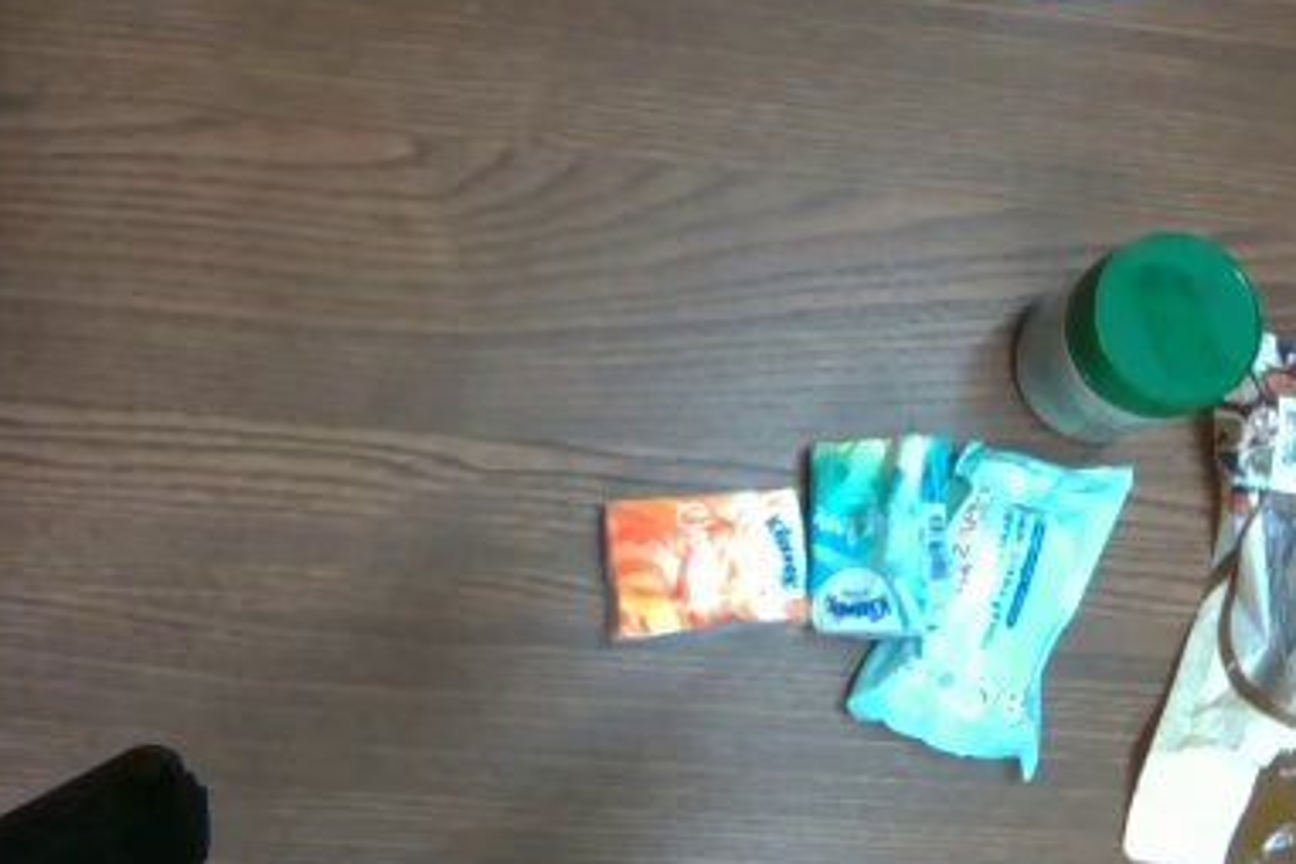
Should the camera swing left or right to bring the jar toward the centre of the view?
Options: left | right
right
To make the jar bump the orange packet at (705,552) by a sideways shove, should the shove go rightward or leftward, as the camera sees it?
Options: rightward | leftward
leftward
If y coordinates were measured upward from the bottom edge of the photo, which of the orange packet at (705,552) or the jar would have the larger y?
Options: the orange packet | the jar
the jar
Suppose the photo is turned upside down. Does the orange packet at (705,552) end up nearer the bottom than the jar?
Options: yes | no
no
